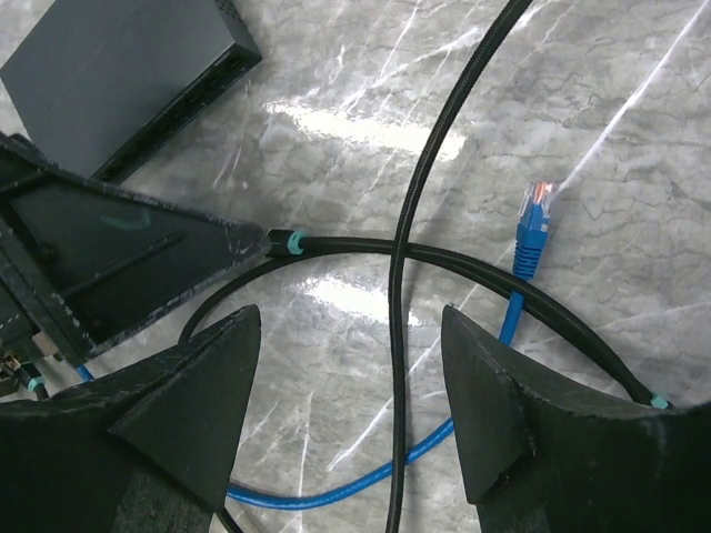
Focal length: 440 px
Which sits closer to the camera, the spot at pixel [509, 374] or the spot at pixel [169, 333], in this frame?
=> the spot at pixel [509, 374]
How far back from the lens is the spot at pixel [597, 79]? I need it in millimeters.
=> 187 millimetres
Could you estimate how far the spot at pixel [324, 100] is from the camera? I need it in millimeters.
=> 232 millimetres
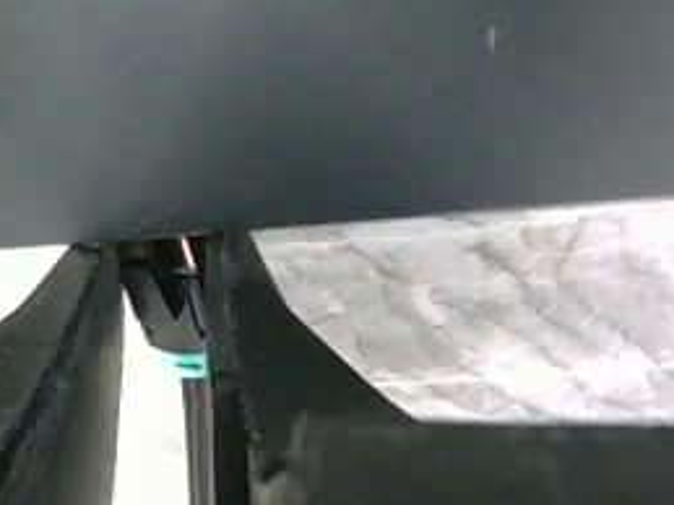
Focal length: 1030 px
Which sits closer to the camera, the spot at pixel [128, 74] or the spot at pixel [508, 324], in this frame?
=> the spot at pixel [128, 74]
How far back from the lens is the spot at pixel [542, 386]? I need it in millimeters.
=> 166 millimetres
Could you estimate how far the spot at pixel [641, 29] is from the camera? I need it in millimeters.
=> 98 millimetres
